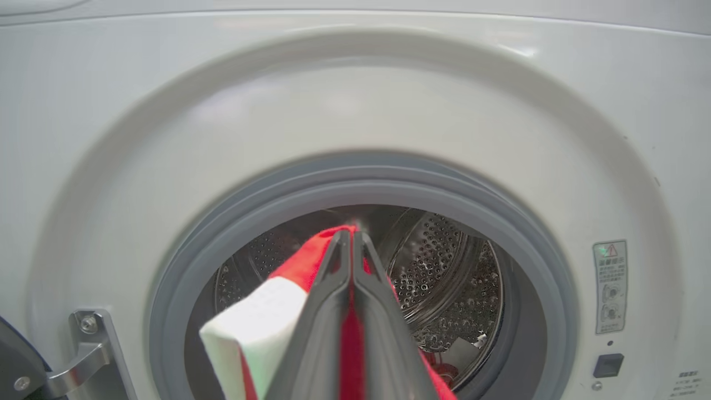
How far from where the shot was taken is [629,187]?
7.26 inches

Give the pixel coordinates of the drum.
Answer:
(444, 278)

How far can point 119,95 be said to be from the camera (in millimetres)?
157

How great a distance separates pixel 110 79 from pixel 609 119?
0.32m

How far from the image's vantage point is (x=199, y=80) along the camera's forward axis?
0.16 m

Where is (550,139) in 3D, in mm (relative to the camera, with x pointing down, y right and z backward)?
(-53, 135, -184)

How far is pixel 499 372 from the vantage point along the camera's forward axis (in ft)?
0.79

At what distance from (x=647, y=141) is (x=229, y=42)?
0.901 ft

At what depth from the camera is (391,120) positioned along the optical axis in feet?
0.58

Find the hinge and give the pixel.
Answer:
(83,347)

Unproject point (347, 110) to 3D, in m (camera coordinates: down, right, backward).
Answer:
(-0.068, -0.005, -0.175)

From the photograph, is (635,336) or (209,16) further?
(635,336)

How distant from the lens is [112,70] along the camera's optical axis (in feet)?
0.51

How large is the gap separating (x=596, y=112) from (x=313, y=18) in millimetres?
187

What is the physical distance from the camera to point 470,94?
175 mm

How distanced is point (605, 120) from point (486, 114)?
7.7 centimetres

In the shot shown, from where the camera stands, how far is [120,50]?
15.4 centimetres
